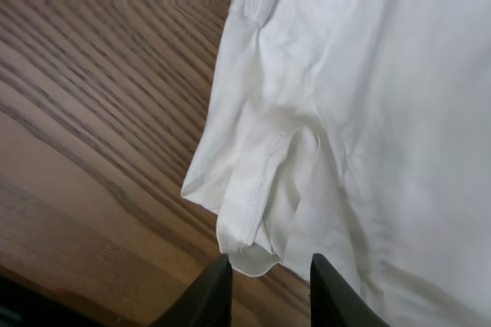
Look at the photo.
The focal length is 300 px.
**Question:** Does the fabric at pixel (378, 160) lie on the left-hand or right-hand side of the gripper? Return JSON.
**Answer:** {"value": "right"}

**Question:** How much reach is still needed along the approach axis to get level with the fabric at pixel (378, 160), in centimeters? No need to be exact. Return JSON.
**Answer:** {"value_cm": 9}

